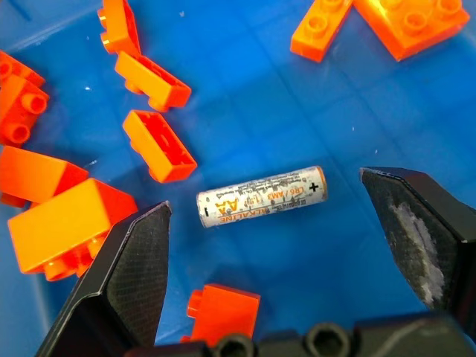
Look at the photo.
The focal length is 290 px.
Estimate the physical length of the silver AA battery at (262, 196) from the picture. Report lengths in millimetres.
Best guess, 47 millimetres.
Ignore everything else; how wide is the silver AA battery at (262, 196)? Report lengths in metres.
Close to 0.013 metres.
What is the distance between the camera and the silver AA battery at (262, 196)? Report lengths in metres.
Close to 0.107 metres.
